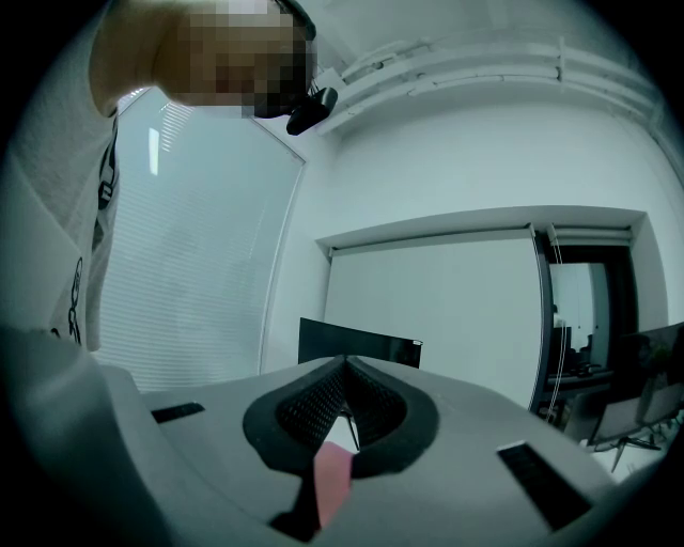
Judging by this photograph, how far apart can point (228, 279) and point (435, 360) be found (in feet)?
3.888

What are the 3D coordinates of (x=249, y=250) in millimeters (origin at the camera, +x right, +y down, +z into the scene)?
(-571, -148, 882)

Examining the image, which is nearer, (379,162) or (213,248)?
(213,248)

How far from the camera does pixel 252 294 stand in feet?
2.917

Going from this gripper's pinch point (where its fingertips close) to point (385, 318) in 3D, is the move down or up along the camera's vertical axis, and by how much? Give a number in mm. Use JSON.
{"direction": "down", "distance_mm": 206}

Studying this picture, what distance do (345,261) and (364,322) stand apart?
468 millimetres

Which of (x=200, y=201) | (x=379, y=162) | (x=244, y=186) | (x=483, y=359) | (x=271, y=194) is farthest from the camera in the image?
(x=379, y=162)

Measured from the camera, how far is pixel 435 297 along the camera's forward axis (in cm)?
79.2

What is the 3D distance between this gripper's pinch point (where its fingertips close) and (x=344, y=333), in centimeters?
57.9

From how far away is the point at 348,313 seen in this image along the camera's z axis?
1072 mm

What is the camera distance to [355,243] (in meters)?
1.165

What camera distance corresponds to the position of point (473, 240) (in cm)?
73.5

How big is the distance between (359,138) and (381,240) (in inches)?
49.64

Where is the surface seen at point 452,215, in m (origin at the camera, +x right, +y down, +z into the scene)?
(0.552, -0.308, 0.711)

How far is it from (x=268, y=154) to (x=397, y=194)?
963 mm

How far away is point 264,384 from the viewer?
0.219ft

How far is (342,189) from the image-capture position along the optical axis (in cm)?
125.3

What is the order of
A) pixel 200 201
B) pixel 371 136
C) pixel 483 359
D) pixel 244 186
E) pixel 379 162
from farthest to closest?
pixel 371 136, pixel 379 162, pixel 244 186, pixel 200 201, pixel 483 359

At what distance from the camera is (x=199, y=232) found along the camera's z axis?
0.660 m

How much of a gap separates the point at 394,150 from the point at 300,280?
1.259 meters

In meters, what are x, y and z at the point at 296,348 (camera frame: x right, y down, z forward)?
(-0.339, 0.519, 1.056)

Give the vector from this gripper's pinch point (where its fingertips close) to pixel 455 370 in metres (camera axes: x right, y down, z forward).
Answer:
(0.555, 0.416, 0.531)

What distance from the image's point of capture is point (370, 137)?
4.297ft

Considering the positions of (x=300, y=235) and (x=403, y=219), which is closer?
(x=403, y=219)

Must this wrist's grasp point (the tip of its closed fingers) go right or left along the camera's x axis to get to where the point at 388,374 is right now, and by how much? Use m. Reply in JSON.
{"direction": "right", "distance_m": 0.031}

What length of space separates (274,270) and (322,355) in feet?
2.007

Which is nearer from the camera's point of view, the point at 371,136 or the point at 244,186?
the point at 244,186
